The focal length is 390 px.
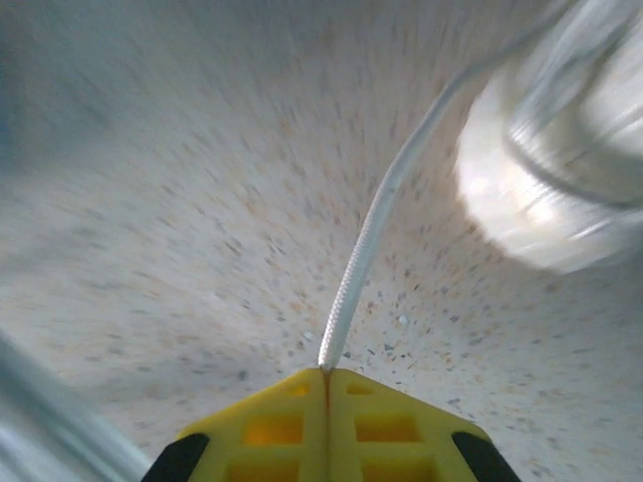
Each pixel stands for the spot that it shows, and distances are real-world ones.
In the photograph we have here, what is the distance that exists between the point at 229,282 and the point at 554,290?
0.137 meters

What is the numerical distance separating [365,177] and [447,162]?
34mm

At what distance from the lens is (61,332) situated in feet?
0.623

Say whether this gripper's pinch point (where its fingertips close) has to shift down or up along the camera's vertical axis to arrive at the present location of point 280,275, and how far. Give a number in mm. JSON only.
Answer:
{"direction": "up", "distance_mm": 21}

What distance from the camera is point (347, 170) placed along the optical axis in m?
0.166

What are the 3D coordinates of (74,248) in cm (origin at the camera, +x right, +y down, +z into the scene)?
(-11.8, 0.2, 18.5)

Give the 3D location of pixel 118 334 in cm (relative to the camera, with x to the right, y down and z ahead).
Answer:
(-9.7, 4.3, 18.6)

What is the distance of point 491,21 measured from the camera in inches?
6.05

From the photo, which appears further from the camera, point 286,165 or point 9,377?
point 9,377

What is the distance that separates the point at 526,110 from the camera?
15.5 centimetres

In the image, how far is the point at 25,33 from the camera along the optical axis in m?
0.180

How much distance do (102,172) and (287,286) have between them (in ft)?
0.332

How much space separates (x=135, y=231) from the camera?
7.11 inches

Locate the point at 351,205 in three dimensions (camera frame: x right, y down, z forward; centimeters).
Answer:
(1.2, -1.7, 16.6)

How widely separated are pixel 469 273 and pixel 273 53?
0.124m

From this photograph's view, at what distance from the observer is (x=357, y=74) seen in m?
0.162

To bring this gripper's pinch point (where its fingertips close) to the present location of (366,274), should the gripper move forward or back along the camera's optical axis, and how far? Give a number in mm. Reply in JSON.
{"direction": "forward", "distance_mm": 69}

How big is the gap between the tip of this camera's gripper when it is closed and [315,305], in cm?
7.9

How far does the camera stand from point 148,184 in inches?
7.01

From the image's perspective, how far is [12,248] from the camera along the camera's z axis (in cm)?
19.0

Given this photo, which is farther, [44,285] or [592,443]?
[44,285]

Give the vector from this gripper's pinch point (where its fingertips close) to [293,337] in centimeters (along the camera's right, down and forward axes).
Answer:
(-1.4, 0.6, 8.1)

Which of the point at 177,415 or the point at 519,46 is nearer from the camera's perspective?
the point at 519,46

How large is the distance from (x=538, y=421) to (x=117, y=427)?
193 millimetres

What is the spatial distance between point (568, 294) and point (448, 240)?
5.2cm
